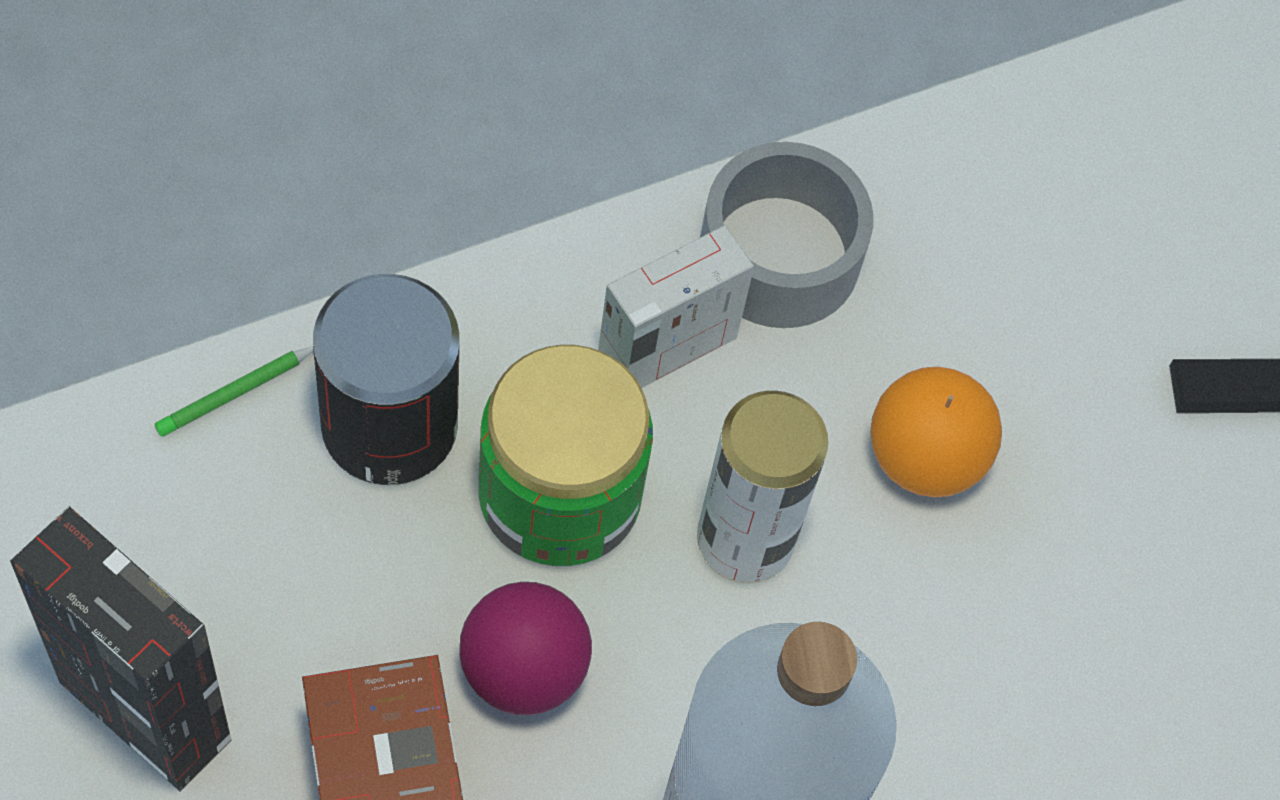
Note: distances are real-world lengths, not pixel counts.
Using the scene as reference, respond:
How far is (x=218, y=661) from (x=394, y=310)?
0.206 meters

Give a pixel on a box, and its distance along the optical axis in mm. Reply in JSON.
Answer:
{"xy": [124, 647], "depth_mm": 1109}

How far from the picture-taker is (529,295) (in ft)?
4.572

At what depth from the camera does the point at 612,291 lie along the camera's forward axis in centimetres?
130.1

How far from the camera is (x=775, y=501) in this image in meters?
1.225

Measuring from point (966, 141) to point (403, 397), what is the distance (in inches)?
16.07

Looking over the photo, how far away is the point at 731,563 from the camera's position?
4.280ft

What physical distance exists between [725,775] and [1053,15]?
4.957ft

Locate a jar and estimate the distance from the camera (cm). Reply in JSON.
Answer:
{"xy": [564, 455], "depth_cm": 124.1}

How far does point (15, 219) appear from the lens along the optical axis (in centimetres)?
221.9

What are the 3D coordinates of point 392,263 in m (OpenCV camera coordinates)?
(-0.222, -0.122, 2.228)

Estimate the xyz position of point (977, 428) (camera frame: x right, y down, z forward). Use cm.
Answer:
(17.8, 1.5, 131.1)

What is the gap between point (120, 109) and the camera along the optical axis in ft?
7.468

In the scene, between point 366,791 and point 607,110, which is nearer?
point 366,791

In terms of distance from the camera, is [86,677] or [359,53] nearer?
[86,677]

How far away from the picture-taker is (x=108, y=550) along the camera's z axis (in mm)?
1129

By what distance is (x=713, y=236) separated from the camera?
4.331 ft

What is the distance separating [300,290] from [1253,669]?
1110 millimetres

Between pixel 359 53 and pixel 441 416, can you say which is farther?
pixel 359 53
